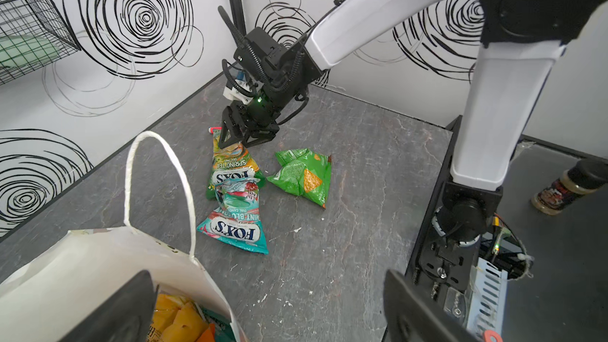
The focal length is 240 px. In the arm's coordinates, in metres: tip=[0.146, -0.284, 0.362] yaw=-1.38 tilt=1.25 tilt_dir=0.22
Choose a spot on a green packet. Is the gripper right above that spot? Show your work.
Green packet: pixel (302, 178)
Spot straight below the gripper: below the picture
Offset right in the picture ≈ 0.042 m
Offset up in the picture ≈ 0.264 m
Picture right, in the arm's axes = (cos(yaw), sin(yaw)) = (cos(-1.38), sin(-1.38)) = (0.190, -0.982)
Picture up, in the arm's axes = (-sin(yaw), cos(yaw)) = (0.982, 0.190)
Move = offset right × picture right + offset up × picture up = 0.042 × (0.190, -0.982) + 0.264 × (0.982, 0.190) = (0.267, 0.009) m
Goal = tip + move = (0.146, -0.284) + (0.267, 0.009) = (0.413, -0.275) m
Length of the move = √(0.267² + 0.009²) = 0.267 m
Lined up (within 0.02 m)? 0.267 ≥ 0.02, so no
